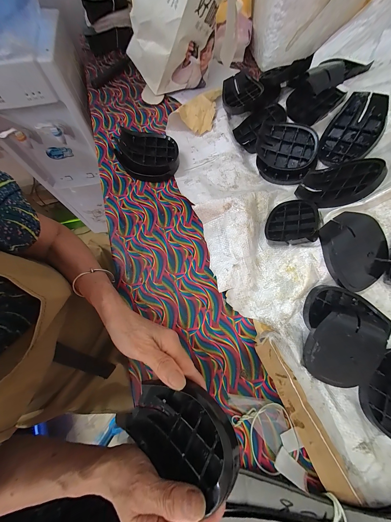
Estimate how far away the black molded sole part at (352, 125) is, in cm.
35.1
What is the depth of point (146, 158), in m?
0.39
